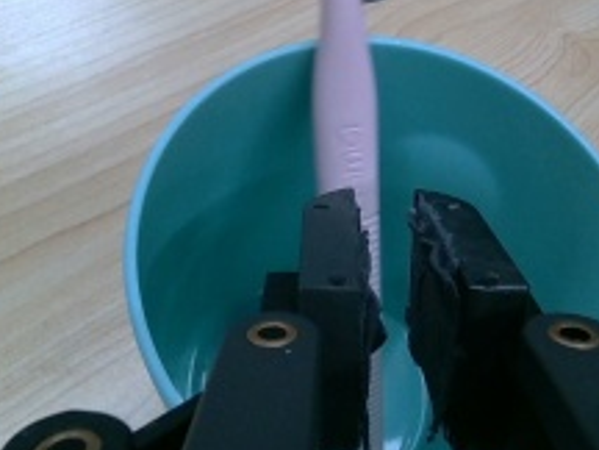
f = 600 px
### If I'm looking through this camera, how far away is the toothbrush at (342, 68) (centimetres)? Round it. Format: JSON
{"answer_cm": 10}

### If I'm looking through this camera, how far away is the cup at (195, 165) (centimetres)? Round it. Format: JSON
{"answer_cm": 11}

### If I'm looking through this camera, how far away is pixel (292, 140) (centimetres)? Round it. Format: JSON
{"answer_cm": 13}

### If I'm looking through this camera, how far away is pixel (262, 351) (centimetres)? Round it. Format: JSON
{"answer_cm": 7}

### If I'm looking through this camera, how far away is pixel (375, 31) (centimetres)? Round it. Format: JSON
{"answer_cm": 26}

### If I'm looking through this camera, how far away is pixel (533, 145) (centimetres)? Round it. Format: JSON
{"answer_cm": 12}

